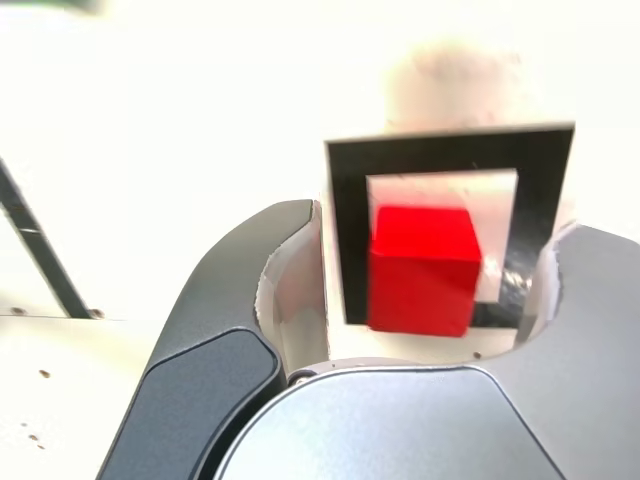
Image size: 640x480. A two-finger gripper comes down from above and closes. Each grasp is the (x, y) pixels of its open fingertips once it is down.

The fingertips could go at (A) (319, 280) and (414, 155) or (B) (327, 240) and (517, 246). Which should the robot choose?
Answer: B

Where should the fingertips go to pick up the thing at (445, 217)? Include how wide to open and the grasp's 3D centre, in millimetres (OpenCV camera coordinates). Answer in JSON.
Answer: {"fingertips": [[349, 254], [488, 262]], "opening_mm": 63, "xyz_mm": [46, 8, 180]}

